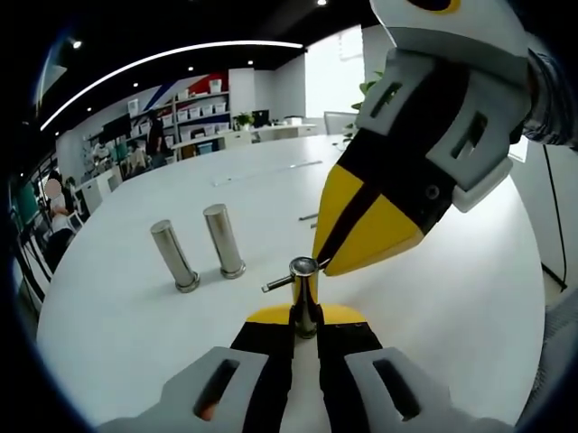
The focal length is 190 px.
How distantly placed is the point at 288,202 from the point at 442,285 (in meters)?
0.233

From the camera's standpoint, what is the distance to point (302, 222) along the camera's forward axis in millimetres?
238

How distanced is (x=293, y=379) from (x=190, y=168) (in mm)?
704

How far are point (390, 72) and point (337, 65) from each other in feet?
13.223

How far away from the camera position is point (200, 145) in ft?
12.827

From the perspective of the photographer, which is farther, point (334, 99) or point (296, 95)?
point (296, 95)

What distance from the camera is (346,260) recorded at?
7.9 cm

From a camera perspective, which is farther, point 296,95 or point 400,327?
point 296,95

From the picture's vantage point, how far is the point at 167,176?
0.532 m

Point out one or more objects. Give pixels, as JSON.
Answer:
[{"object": "cotter pin", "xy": [276, 285]}]

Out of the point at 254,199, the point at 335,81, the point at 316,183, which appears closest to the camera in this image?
the point at 254,199

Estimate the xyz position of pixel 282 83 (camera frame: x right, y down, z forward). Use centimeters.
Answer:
(-55.8, -395.8, 444.4)

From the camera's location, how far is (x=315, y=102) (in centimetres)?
367.9

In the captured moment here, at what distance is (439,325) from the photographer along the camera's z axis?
0.101 meters

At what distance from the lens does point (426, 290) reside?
0.133 metres

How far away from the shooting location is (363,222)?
7.4cm

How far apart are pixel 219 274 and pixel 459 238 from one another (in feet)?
0.945

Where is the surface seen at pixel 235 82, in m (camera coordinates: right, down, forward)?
(-1.887, -3.943, 4.149)
